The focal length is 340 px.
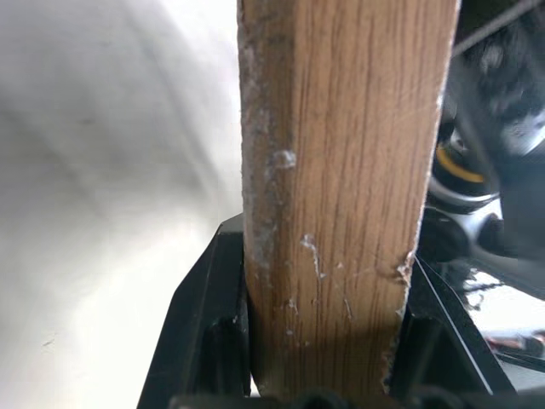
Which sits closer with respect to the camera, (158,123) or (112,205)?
(112,205)

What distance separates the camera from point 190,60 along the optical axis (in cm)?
22.3

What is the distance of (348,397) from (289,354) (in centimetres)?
1.5

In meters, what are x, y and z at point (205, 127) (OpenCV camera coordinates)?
(-0.044, -0.052, 0.222)

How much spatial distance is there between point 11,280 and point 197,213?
3.83 inches

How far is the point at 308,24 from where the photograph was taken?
0.174ft

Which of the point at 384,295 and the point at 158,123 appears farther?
the point at 158,123

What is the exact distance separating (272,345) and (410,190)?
1.48 inches

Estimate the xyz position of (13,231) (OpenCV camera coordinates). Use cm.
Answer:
(-8.4, 0.8, 10.7)

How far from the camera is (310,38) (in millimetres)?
54

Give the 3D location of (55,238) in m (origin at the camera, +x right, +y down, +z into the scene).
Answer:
(-0.077, 0.012, 0.118)

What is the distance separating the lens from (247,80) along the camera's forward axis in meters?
0.06

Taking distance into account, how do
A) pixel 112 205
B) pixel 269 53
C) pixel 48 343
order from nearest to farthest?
pixel 269 53 < pixel 48 343 < pixel 112 205

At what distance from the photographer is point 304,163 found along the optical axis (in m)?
0.06

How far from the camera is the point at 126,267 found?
0.14m

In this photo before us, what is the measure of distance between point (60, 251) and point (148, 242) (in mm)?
40

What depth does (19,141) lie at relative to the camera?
0.385 ft

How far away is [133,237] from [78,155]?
1.60 inches

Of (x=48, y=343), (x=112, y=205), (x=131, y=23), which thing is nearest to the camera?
(x=48, y=343)

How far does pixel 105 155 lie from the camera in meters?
0.15

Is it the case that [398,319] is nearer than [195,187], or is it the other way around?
[398,319]

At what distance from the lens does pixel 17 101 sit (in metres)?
0.12

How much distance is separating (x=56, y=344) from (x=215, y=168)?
13.4cm
